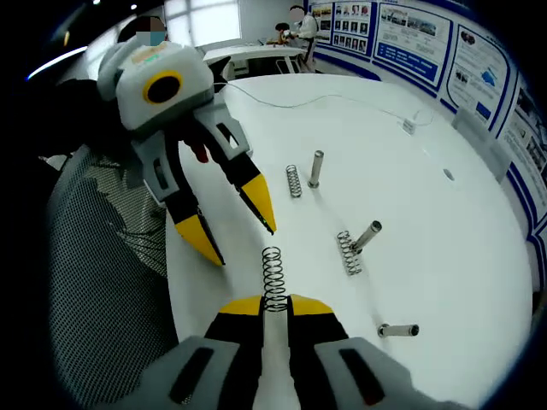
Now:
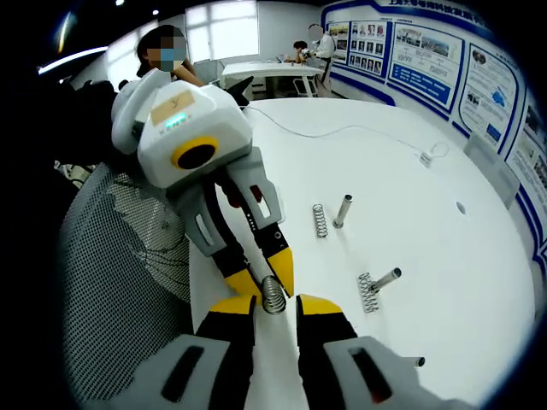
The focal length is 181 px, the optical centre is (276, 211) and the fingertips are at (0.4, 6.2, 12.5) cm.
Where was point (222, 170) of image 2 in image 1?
[188, 115]
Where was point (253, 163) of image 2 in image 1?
[217, 105]
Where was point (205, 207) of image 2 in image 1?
[164, 155]
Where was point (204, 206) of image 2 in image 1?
[164, 153]
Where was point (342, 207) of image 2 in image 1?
[314, 165]
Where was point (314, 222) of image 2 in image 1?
[288, 182]
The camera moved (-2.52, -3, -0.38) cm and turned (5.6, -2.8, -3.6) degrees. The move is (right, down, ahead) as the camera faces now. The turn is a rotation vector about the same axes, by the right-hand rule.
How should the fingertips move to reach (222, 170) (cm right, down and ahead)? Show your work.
Same point in image 1: (188, 115)
Lens distortion: too large to triangulate
Depth ≈ 13.7 cm
Right of the camera ≈ -4.3 cm
Down from the camera ≈ -3.3 cm
From the fingertips = (right, down, depth) - fingertips = (-4.3, -3.3, 13.7) - (0.4, 6.2, 12.5) = (-4.7, -9.5, 1.2) cm
Would closing now pinch that exact spot? no
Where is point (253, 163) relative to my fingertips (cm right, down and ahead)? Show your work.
Same point in image 1: (217, 105)
Lens distortion: too large to triangulate
Depth ≈ 13.8 cm
Right of the camera = (x - centre x) · depth / focal length = (253 - 276) · 13.8 / 181 = -1.8 cm
Down from the camera = (y - centre y) · depth / focal length = (163 - 211) · 13.8 / 181 = -3.7 cm
From the fingertips = (right, down, depth) - fingertips = (-1.8, -3.7, 13.8) - (0.4, 6.2, 12.5) = (-2.2, -9.9, 1.3) cm
Would closing now pinch that exact spot? no
